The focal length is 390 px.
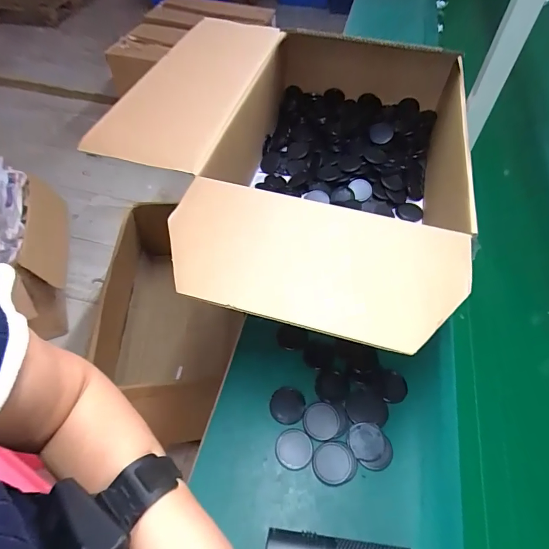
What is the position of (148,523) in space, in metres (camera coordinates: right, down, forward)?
(-0.091, 0.180, 0.280)

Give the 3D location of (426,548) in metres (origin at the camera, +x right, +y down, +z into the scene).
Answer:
(0.183, 0.328, 0.464)

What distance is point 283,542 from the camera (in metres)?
0.431

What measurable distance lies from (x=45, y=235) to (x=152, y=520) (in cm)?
136.5

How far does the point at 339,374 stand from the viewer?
597mm

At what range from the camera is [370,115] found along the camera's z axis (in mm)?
957

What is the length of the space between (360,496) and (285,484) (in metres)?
0.097

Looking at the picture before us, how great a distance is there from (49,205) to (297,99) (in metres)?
1.040

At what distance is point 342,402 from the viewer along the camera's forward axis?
0.572m

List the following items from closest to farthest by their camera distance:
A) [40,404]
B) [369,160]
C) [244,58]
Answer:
[40,404] < [369,160] < [244,58]

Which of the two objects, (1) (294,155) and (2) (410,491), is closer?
(2) (410,491)

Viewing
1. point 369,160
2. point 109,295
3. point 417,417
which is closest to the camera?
point 417,417

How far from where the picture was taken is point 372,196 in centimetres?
84.3

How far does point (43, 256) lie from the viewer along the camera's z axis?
136.1cm

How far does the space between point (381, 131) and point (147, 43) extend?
150.7 cm

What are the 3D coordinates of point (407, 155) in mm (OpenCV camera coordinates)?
(298, -266, 866)

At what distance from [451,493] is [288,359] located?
278 mm

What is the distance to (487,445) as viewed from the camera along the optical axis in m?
0.750

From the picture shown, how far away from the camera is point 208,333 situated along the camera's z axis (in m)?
1.196

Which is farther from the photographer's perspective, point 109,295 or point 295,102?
point 109,295

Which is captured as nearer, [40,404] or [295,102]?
[40,404]

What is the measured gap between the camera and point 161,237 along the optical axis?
142.8cm

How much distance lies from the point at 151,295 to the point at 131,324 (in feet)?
0.394
